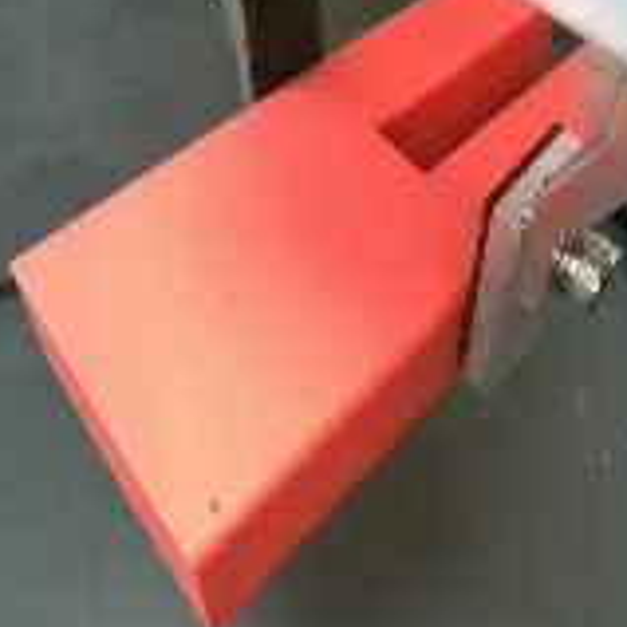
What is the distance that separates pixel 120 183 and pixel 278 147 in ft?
0.508

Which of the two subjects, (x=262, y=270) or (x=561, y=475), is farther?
(x=561, y=475)

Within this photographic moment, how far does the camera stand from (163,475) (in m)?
0.106

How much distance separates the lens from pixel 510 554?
21.2 cm

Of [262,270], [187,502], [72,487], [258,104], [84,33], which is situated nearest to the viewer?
[187,502]

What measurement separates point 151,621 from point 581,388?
177 mm

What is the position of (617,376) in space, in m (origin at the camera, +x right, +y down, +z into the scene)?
(0.124, 0.019, 0.243)

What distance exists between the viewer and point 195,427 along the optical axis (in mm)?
110

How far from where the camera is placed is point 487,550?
0.700 feet

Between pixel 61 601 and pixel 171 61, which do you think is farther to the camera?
pixel 171 61

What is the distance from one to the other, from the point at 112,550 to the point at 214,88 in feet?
0.502

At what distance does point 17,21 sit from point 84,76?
0.098ft

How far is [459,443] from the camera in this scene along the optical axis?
235 millimetres

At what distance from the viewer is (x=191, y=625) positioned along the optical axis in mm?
210

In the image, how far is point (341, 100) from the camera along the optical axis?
0.156 meters

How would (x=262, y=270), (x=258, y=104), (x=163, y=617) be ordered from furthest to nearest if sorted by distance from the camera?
(x=163, y=617) → (x=258, y=104) → (x=262, y=270)

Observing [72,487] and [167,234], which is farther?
[72,487]

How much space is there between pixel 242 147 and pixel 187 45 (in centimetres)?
14.7

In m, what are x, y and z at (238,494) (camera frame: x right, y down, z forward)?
(-0.012, 0.023, 0.103)

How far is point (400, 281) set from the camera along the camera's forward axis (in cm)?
12.6

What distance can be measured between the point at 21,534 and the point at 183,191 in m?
0.145

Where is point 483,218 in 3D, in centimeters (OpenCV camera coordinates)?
(3.2, -1.3, 11.4)

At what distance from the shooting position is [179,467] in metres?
0.106
